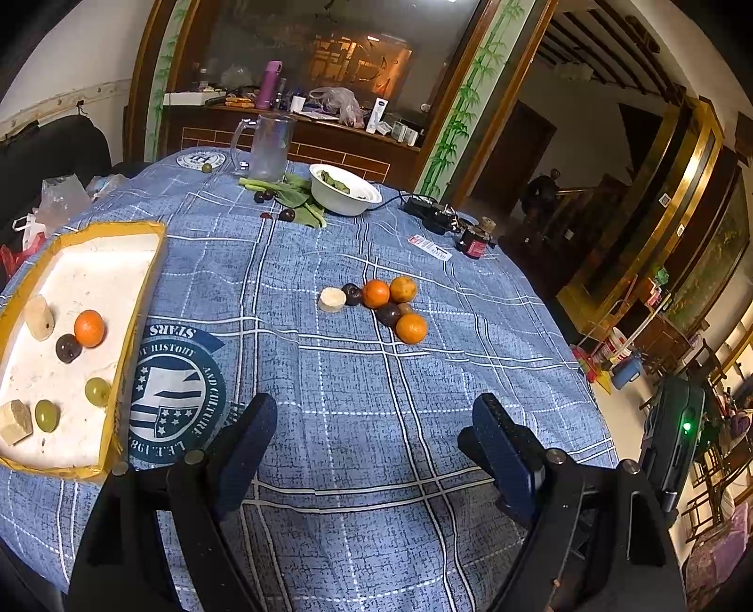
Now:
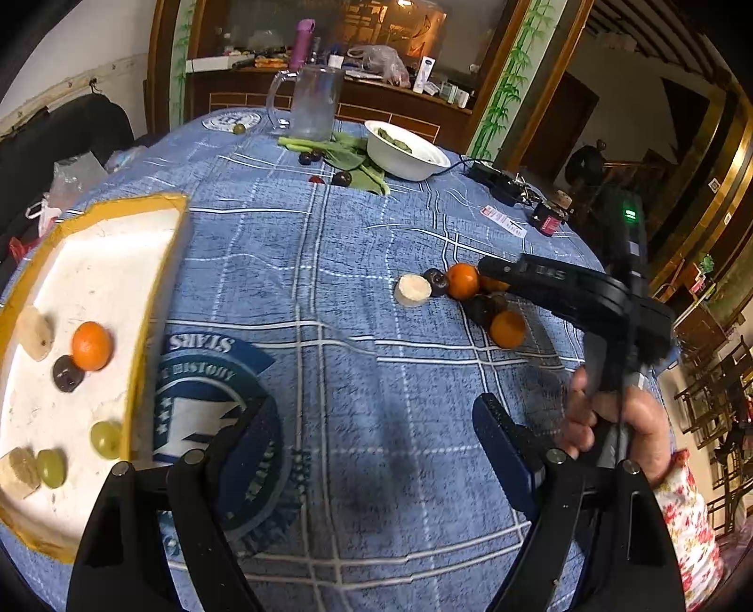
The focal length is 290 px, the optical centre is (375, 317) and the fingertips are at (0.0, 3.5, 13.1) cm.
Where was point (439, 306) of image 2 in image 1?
[353, 312]
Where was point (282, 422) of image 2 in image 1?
[225, 385]
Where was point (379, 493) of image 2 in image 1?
[292, 436]
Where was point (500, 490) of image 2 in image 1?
[401, 450]
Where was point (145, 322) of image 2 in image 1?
[133, 317]
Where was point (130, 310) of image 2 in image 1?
[119, 307]
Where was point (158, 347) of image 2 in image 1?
[141, 333]
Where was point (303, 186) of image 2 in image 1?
[255, 220]
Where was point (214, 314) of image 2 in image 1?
[182, 312]
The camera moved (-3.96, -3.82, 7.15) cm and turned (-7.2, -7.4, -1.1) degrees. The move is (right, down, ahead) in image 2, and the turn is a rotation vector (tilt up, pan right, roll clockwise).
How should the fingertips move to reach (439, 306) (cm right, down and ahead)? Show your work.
In image 1: (353, 312)
Lens distortion: small
Corrected for the turn = (353, 312) rotated by (7.2, 7.4, 1.1) degrees = (391, 275)
Disparity in x = 391 − 439 = -48 px
Pixels from centre = 391 − 375 = 16 px
Depth = (focal length × move right − pixels from centre × move ahead) / disparity = (290 × (-3.96) − 16 × 7.15) / (-48) = (-1148.4 − 114.4) / (-48) = -1262.8 / (-48) = 26.3 cm
Right of the camera = (x − centre x) × depth / focal length = (439 − 375) × 26.3 / 290 = 5.8 cm
Down from the camera = (y − centre y) × depth / focal length = (306 − 317) × 26.3 / 290 = -1.0 cm
From the fingertips = (right, down, depth) − fingertips = (5.8, -1.0, 26.3) − (0.0, 3.5, 13.1) = (5.8, -4.5, 13.2) cm
Would the fingertips close on that exact spot? no
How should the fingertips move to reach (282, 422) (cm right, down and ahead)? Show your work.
In image 1: (225, 385)
Lens distortion: large, but it mostly cancels out here
Corrected for the turn = (225, 385) rotated by (7.2, 7.4, 1.1) degrees = (271, 342)
Disparity in y = 342 − 422 = -80 px
Pixels from centre = 342 − 317 = 25 px
Depth = (focal length × move down − pixels from centre × move ahead) / disparity = (290 × (-3.82) − 25 × 7.15) / (-80) = (-1107.8 − 178.75) / (-80) = -1286.55 / (-80) = 16.1 cm
Right of the camera ≈ -5.6 cm
Down from the camera ≈ 6.3 cm
From the fingertips = (right, down, depth) − fingertips = (-5.6, 6.3, 16.1) − (0.0, 3.5, 13.1) = (-5.6, 2.8, 3.0) cm
Would the fingertips close on that exact spot? no
